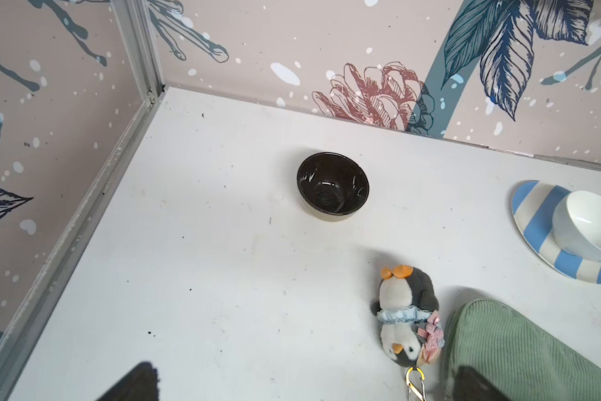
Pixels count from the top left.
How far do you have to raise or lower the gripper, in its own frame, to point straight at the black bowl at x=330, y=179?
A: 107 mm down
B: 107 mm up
A
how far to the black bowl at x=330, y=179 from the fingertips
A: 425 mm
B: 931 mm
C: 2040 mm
A
